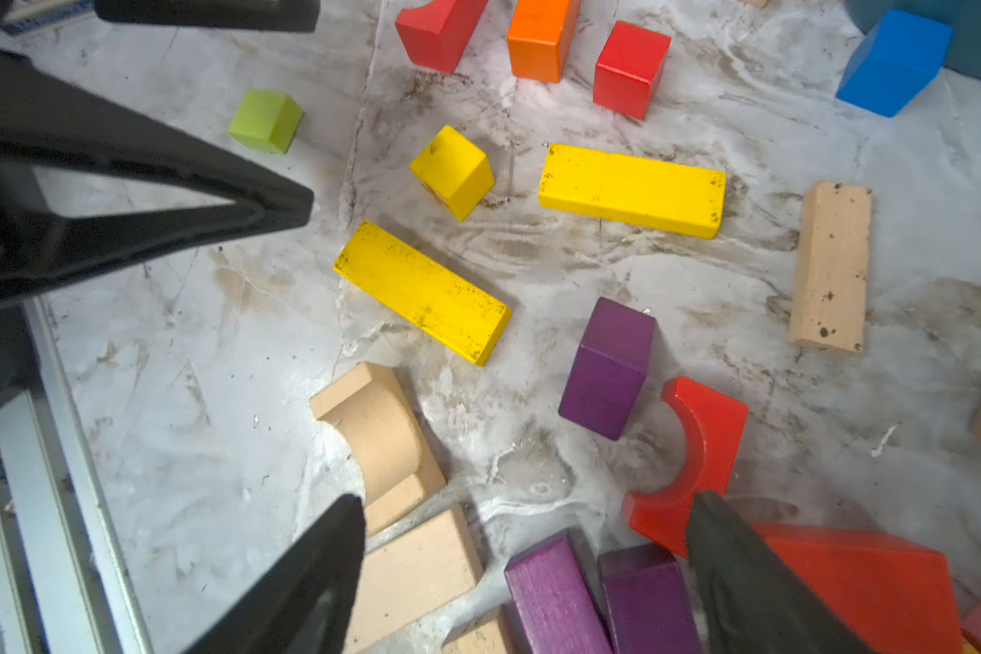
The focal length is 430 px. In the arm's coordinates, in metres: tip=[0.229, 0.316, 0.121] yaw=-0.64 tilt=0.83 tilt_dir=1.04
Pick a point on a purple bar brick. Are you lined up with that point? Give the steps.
Purple bar brick: pixel (606, 379)
Spot straight below the gripper: (556, 480)
Gap right in the picture ≈ 0.023 m
Gap up in the picture ≈ 0.038 m
Picture right, in the arm's axes = (cos(yaw), sin(yaw)) = (cos(-0.64), sin(-0.64)) = (0.802, -0.597)
Picture up, in the arm's axes = (-sin(yaw), cos(yaw)) = (0.597, 0.802)
Move = gap right × picture right + gap up × picture up = 0.023 × (0.802, -0.597) + 0.038 × (0.597, 0.802) = (0.041, 0.017) m
Target = tip + move = (0.229, 0.316) + (0.041, 0.017) = (0.270, 0.333) m
Distance to move = √(0.041² + 0.017²) = 0.044 m
Lined up (within 0.02 m)? 0.044 ≥ 0.02, so no
